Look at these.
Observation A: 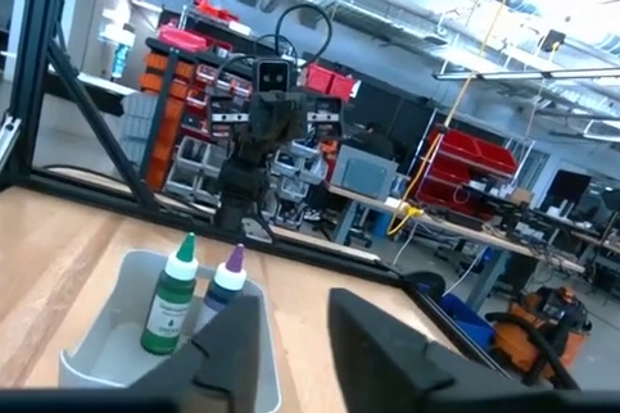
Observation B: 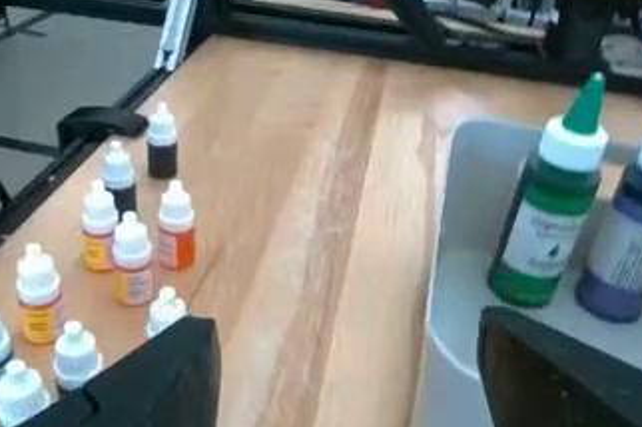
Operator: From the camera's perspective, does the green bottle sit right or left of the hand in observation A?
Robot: Left
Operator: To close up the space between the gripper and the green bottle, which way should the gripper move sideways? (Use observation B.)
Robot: Right
